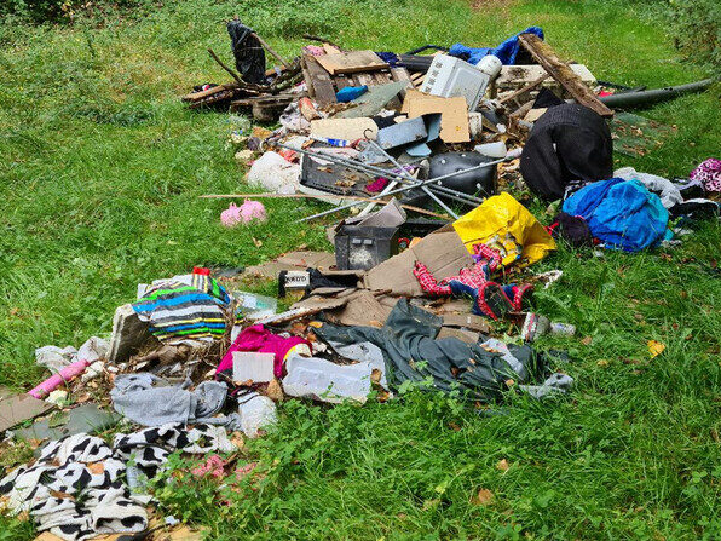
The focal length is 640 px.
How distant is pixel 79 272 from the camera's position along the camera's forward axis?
200 inches

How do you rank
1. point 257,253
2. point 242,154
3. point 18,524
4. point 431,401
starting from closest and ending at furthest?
point 18,524, point 431,401, point 257,253, point 242,154

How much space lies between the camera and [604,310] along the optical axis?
4.25m

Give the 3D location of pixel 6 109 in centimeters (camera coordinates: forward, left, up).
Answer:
(855, 472, 215)

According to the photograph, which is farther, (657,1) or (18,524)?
(657,1)

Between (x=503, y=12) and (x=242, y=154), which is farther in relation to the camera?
(x=503, y=12)

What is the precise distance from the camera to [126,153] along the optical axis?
7425mm

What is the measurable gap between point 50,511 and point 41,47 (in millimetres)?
9966

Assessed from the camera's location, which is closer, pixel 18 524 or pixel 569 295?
pixel 18 524

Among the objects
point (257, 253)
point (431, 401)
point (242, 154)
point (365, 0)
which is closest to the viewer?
point (431, 401)

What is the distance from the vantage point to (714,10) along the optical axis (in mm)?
10235

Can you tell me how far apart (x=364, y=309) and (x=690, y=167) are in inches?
185

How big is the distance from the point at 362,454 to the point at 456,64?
6126mm

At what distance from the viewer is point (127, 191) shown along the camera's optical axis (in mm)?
6417

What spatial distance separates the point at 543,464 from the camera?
316cm

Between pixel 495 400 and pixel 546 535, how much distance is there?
0.89 metres

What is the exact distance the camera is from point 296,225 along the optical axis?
590cm

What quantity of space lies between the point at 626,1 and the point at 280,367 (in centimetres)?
1703

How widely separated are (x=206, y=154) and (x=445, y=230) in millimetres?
3433

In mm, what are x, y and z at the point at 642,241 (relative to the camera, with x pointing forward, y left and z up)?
(5010, -2228, 229)

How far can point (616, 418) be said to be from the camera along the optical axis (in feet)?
11.0

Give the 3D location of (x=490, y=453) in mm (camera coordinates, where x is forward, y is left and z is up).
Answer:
(3189, -652, -915)

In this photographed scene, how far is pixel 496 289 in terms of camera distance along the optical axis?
432 cm
